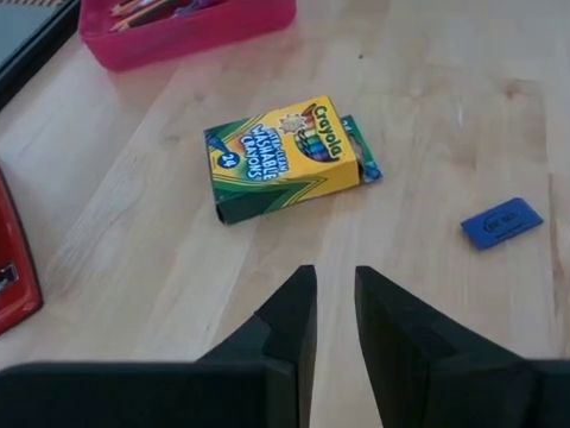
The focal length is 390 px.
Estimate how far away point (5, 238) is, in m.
0.267
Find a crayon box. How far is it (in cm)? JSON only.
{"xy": [289, 155], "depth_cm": 26.2}
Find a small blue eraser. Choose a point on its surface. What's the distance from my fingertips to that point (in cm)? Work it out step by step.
Where the fingertips would meet: pixel (336, 284), depth ≈ 11.0 cm
Small blue eraser: pixel (510, 219), depth ≈ 23.9 cm
Ahead = object depth - fingertip depth = 23.9 - 11.0 = 12.9 cm
Right of the fingertips ≈ 12.1 cm
Down from the fingertips ≈ -1.8 cm
Total distance = √(ahead² + right² + down²) = √(12.9² + 12.1² + (-1.8)²) = 17.8 cm
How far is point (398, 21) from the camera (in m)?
0.372
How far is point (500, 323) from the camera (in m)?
0.212
